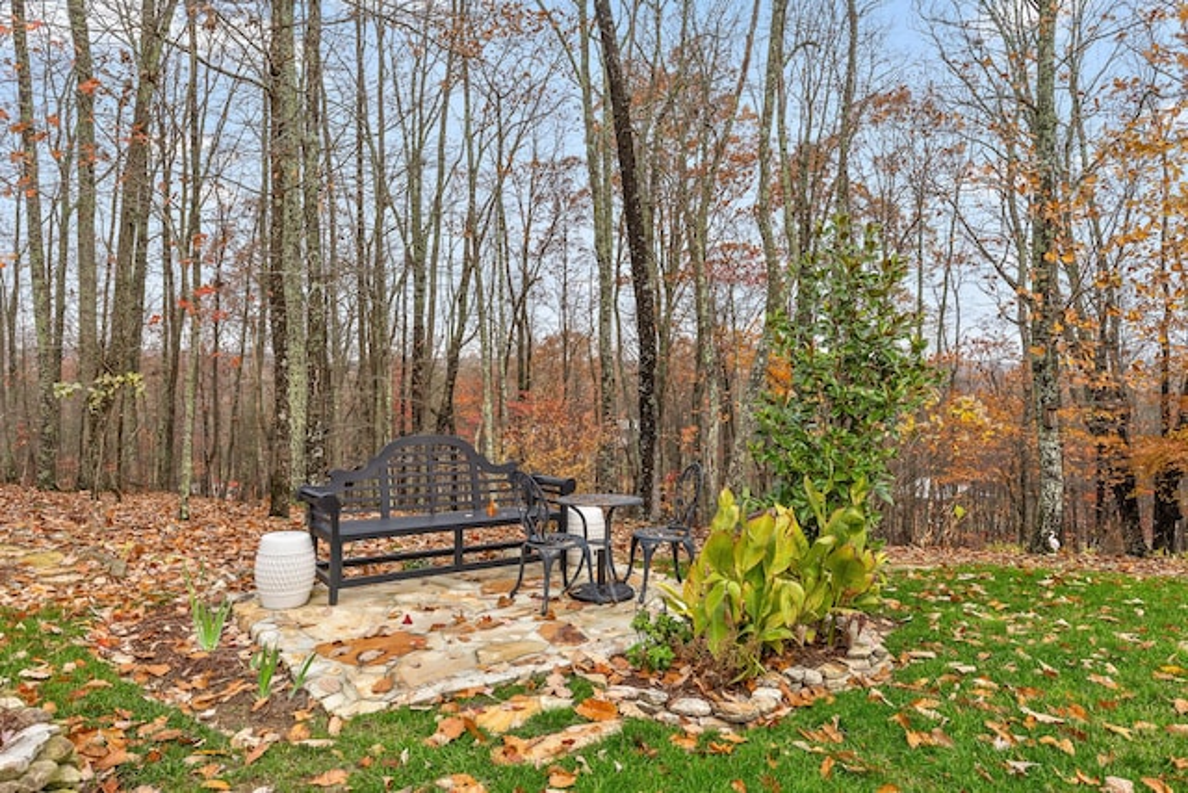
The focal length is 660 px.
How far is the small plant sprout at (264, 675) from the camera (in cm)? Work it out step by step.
Edges: (265, 645), (265, 698)
Physical size ≈ 24.1 cm
Size in the image = 698 - 645 = 53 px
Depth = focal length × physical size / size in the image = 660 × 24.1 / 53 = 300.1 cm
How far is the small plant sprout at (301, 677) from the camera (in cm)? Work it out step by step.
Edges: (312, 651), (291, 698)
Physical size ≈ 23.1 cm
Size in the image = √((312 - 291)² + (698 - 651)²) = 51 px
Depth = focal length × physical size / size in the image = 660 × 23.1 / 51 = 298.9 cm
